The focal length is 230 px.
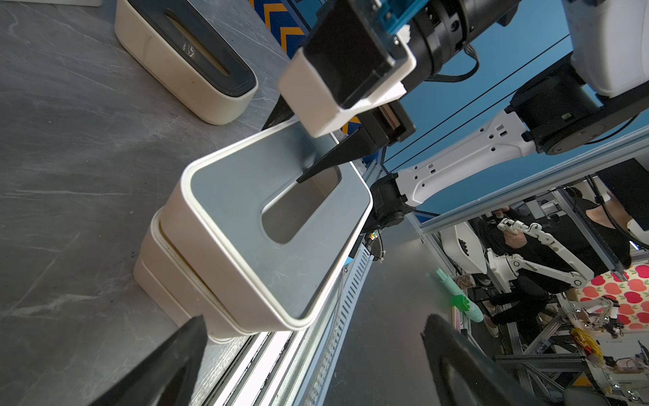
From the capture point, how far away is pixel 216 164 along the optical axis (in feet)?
0.487

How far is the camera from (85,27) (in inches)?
12.44

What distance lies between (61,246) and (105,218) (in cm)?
4.0

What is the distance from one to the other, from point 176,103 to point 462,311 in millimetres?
886

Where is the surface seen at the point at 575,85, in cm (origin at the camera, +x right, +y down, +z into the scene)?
(33.5, -13.7, 29.4)

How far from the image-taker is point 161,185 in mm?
296

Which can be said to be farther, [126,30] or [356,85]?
[126,30]

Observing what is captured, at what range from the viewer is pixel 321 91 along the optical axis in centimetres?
9.5

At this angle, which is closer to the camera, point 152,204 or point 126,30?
point 152,204

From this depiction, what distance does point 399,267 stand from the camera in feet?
1.982

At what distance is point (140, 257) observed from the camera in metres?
0.203

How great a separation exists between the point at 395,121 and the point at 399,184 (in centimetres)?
30.5

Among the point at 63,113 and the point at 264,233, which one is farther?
the point at 63,113

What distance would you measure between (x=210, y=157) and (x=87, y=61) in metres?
0.316

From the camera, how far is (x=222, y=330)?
0.191 m

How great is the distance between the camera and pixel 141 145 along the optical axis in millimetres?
301

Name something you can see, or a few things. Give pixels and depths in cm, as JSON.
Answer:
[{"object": "grey-lidded tissue box", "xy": [238, 196], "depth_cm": 15.0}, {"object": "dark brown lid", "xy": [215, 70], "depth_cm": 35.3}]

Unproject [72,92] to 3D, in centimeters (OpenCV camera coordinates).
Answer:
(-29.5, -12.1, 27.3)
